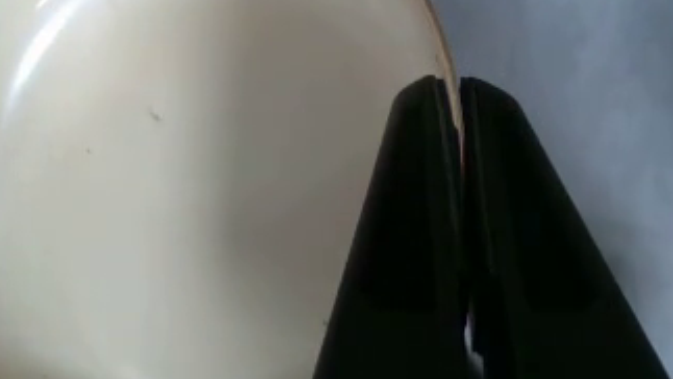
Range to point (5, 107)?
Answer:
Approximately 18.1 cm.
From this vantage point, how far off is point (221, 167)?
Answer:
Approximately 17.0 cm.
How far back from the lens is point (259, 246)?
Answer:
Approximately 16.8 cm.
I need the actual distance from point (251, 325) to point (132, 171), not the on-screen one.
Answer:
Approximately 4.9 cm.
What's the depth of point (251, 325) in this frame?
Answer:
Approximately 16.9 cm.
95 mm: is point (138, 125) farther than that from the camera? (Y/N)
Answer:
Y.
